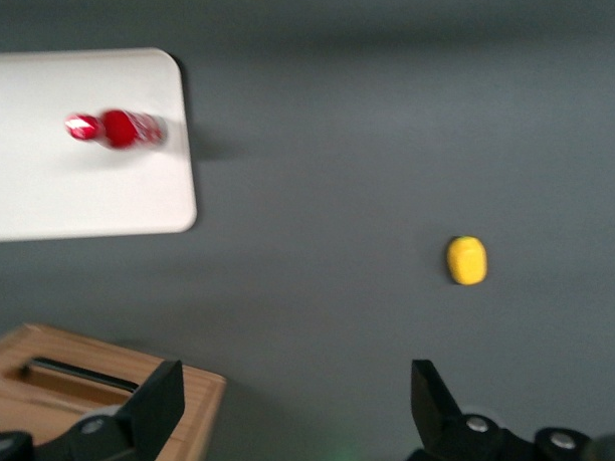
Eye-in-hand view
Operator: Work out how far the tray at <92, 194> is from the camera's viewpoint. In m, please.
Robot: 0.601 m.
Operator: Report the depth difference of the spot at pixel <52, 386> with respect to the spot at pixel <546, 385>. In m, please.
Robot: -0.143 m.
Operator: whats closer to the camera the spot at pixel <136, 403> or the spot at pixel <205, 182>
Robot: The spot at pixel <136, 403>.
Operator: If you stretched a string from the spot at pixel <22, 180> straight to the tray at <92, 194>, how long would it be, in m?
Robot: 0.106 m.
